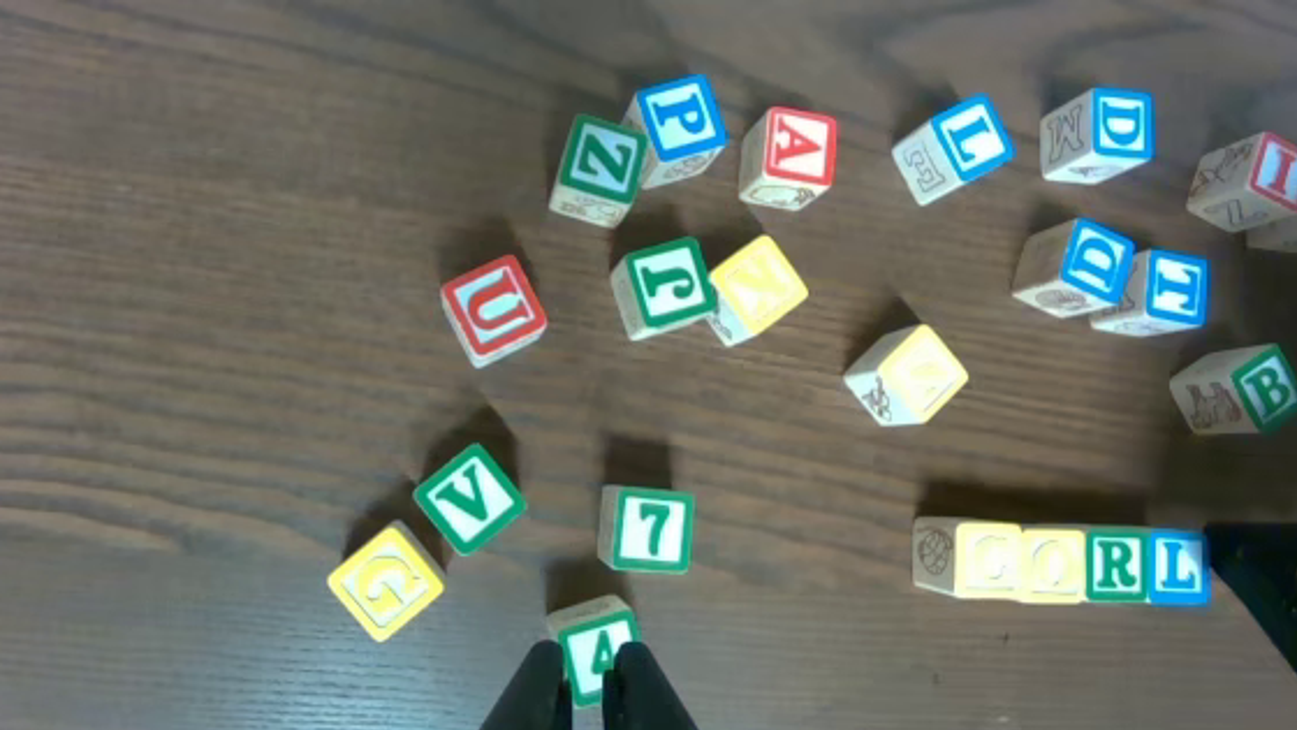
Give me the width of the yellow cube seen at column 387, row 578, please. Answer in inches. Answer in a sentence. Edge to edge, the yellow cube seen at column 387, row 578 spans 1.3 inches.
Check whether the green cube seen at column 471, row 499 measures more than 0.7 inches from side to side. Yes
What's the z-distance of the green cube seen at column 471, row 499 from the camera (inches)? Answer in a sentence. The distance between the lens and the green cube seen at column 471, row 499 is 10.7 inches.
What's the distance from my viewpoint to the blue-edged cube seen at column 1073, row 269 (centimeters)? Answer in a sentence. In camera coordinates, the blue-edged cube seen at column 1073, row 269 has a depth of 31.6 centimeters.
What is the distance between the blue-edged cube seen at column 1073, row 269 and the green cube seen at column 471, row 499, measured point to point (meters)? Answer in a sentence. distance from the blue-edged cube seen at column 1073, row 269 to the green cube seen at column 471, row 499 is roughly 0.268 meters
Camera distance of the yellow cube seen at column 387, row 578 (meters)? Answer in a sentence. In camera coordinates, the yellow cube seen at column 387, row 578 has a depth of 0.265 meters.
